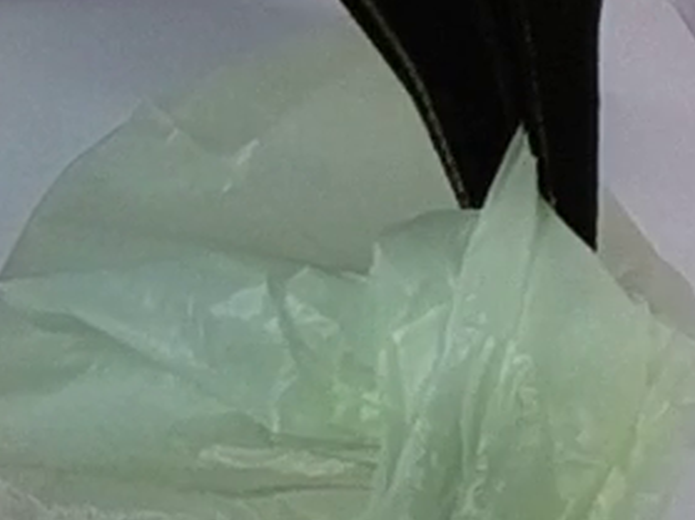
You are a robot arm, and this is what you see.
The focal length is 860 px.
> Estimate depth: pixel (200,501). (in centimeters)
24.8 centimeters
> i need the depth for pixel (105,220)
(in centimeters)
33.2 centimeters
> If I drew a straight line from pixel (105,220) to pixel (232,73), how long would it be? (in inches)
4.4 inches
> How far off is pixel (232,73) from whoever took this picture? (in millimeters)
403 millimeters
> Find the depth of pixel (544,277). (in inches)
3.5 inches
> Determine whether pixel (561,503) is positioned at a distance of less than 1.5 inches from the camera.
no
